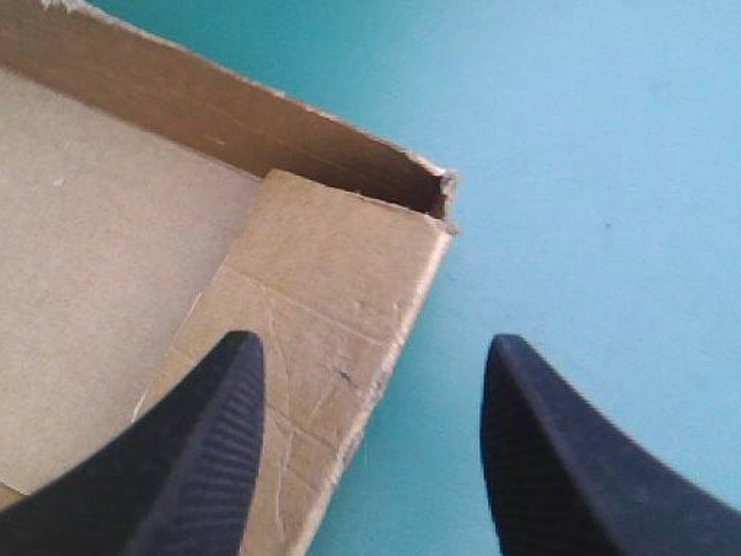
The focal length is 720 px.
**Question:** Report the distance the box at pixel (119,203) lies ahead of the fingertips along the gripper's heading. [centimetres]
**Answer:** Still 20.9 cm.

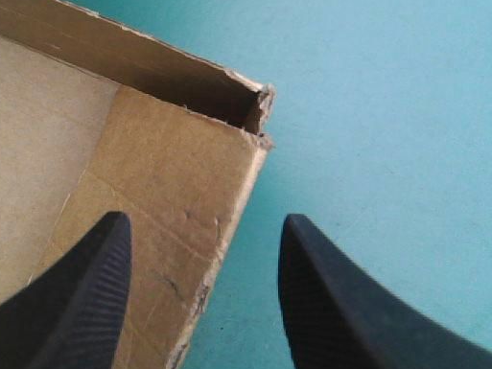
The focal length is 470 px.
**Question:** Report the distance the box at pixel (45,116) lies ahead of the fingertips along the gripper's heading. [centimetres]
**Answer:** Still 14.8 cm.

